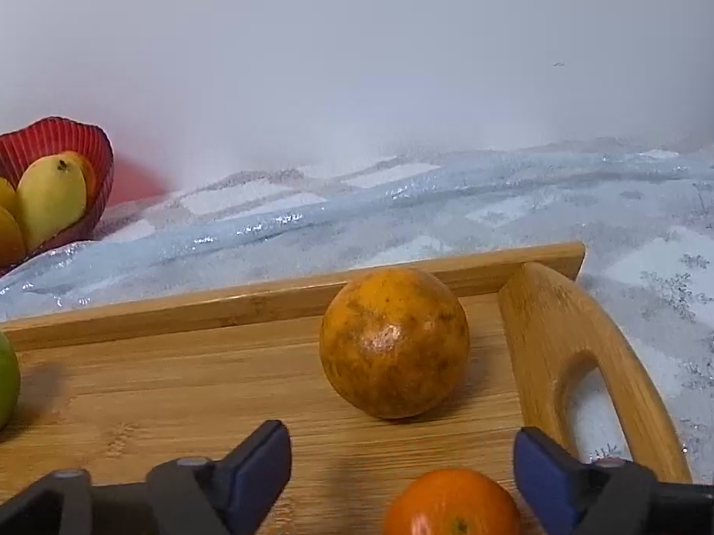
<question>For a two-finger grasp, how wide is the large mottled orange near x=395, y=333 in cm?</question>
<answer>about 5.1 centimeters</answer>
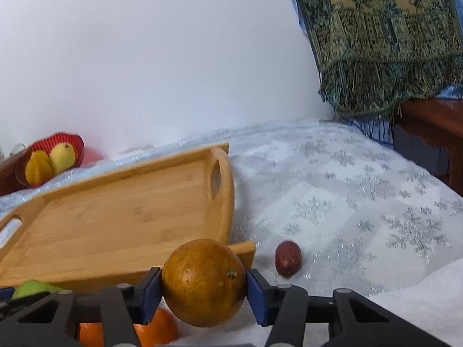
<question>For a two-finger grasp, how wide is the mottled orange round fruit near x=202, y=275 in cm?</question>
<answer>about 3.9 centimeters</answer>
